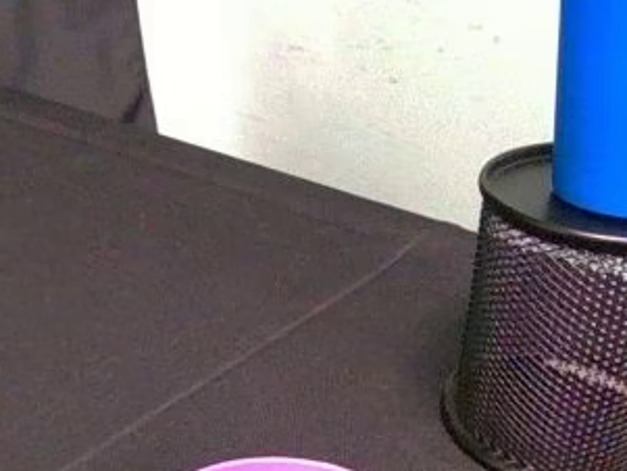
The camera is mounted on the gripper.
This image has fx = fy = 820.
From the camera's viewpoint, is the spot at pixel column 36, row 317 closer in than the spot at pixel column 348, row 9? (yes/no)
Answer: yes
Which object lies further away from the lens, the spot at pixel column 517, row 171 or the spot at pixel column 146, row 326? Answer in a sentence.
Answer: Depth comparison of the spot at pixel column 517, row 171 and the spot at pixel column 146, row 326: the farther is the spot at pixel column 146, row 326.
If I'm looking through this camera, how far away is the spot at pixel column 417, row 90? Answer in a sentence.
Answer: The spot at pixel column 417, row 90 is at a depth of 816 millimeters.
